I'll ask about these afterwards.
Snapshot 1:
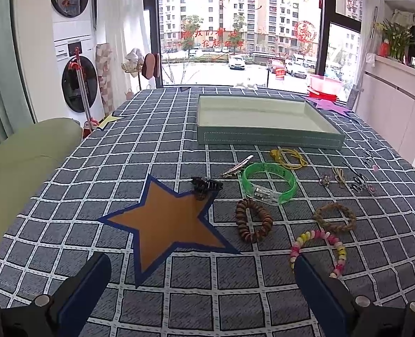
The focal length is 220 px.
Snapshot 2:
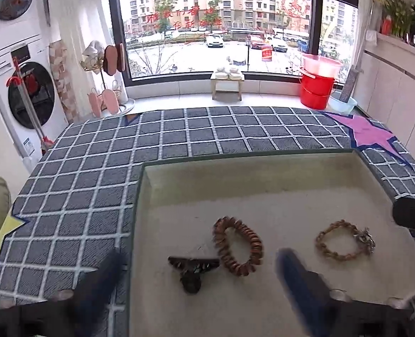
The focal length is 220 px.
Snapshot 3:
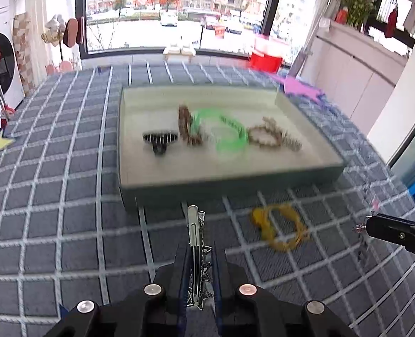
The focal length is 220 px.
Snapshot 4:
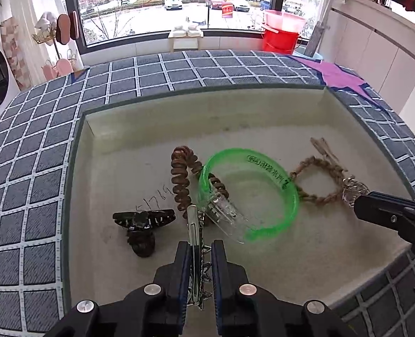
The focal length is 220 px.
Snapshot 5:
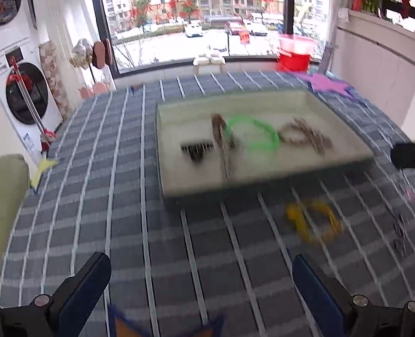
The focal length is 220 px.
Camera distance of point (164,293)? 16.4 cm.
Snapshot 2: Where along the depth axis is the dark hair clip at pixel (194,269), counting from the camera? 16.0 cm.
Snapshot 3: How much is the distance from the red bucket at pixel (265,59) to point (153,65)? 160.8 cm.
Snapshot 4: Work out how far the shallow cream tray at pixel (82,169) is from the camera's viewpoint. 16.1 cm.
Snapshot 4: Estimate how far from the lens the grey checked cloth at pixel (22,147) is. 20.3 cm.
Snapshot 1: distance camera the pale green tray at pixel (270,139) 37.2 cm.
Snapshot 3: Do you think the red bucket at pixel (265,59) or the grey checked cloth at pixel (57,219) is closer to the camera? The grey checked cloth.
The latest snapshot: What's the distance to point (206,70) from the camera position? 185.1 cm.
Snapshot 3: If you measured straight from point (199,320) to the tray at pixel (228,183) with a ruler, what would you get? 12.7 cm.
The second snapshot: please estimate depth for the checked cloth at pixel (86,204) 24.0 cm.
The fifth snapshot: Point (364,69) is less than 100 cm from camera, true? Nope.
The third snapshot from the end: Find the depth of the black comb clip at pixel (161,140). 25.1 cm.
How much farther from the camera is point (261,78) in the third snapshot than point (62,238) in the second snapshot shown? 31.1 cm.
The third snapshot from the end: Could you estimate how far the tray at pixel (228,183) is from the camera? 21.1 cm.
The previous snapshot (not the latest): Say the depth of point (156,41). 162.5 cm.
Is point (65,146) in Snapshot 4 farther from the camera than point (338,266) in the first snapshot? Yep.
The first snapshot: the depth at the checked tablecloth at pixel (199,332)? 13.6 cm.
